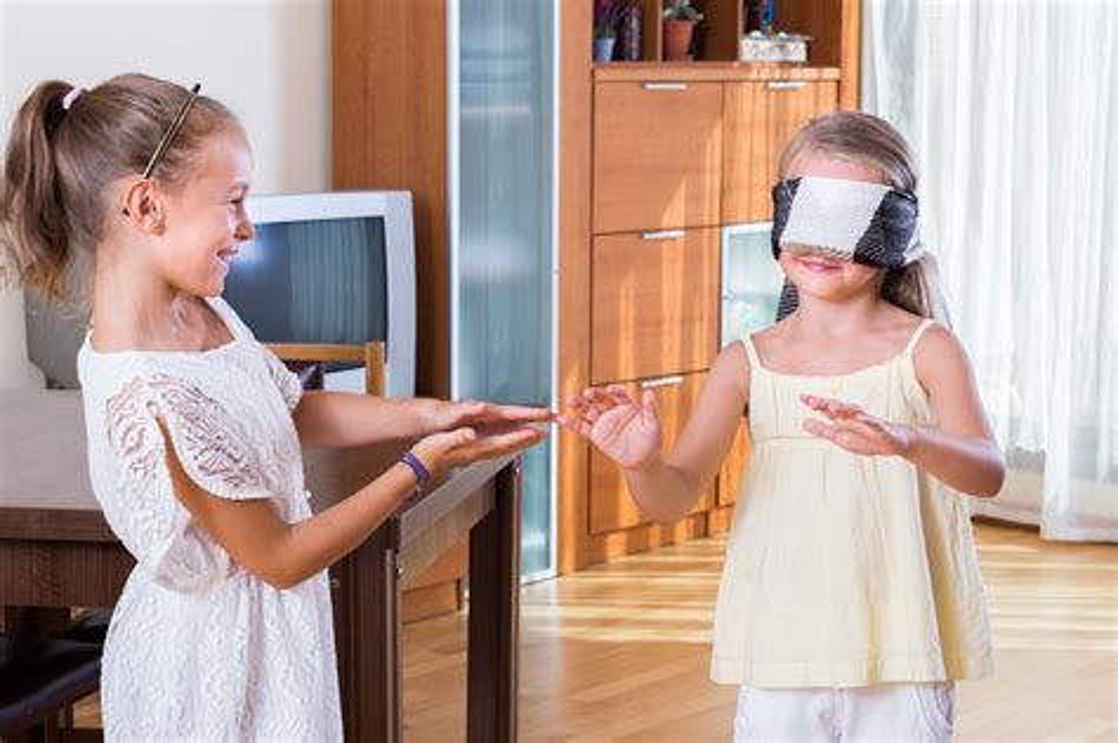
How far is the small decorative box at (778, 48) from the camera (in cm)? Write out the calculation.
Opposite edges: (739, 45), (809, 48)
Physical size ≈ 20.3 cm
Size in the image = √((809 - 739)² + (48 - 45)²) = 70 px
Focal length ≈ 2150 px
Depth = focal length · physical size / size in the image = 2150 · 20.3 / 70 = 623.5 cm
